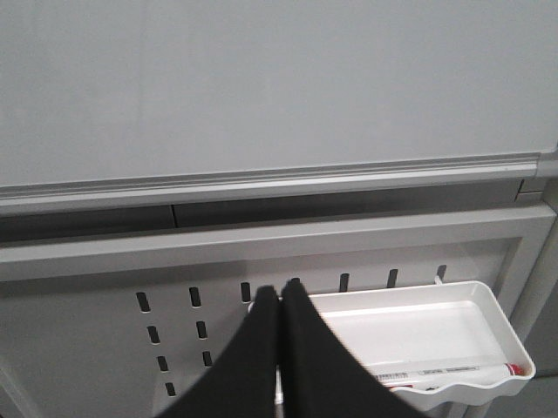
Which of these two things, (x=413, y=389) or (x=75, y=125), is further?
(x=413, y=389)

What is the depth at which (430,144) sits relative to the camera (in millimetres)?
279

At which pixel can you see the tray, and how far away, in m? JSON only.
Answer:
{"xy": [418, 334], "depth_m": 0.334}

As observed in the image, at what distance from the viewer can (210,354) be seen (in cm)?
39.1

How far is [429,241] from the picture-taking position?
327 millimetres

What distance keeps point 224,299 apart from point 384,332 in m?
0.13

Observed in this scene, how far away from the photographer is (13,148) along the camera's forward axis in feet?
0.81

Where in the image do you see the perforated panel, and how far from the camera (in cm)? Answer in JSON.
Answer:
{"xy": [105, 323], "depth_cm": 34.8}

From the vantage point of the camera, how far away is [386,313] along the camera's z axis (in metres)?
0.35

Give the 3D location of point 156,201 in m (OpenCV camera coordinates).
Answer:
(-0.081, 0.001, 0.274)

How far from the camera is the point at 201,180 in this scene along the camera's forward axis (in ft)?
0.89

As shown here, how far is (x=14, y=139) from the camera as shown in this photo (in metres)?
0.24

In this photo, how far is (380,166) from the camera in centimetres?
28.3

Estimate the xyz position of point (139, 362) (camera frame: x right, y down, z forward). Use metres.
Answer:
(-0.127, 0.145, 0.384)

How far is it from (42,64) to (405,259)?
283 mm

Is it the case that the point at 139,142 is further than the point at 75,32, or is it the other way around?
the point at 139,142

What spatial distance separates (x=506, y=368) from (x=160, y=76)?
0.30 meters

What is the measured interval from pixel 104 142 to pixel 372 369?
237mm

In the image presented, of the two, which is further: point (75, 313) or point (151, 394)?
point (151, 394)
